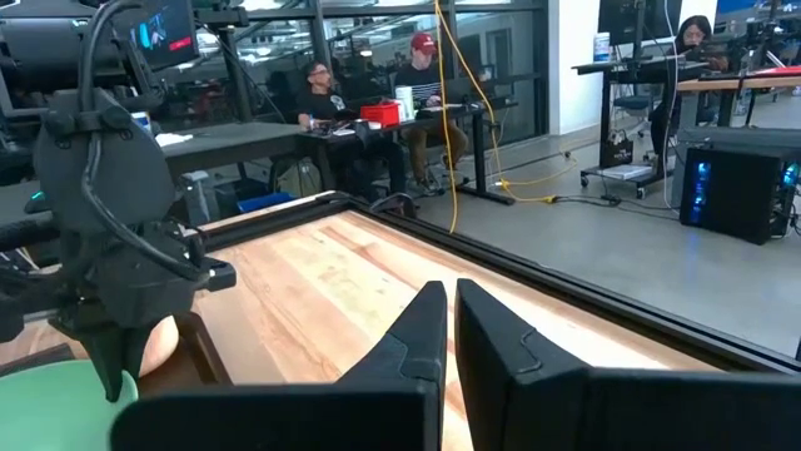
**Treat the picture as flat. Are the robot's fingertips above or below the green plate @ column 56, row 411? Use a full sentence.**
In the picture, the robot's fingertips are above the green plate @ column 56, row 411.

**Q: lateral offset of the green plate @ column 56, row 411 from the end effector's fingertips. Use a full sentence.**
In the left-right direction, the green plate is displaced from the claw by 30.3 centimeters to the left.

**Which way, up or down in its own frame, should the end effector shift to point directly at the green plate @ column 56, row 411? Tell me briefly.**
It's down in the gripper's frame.

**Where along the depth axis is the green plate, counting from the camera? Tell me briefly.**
The green plate is at a depth of 33.4 centimeters.

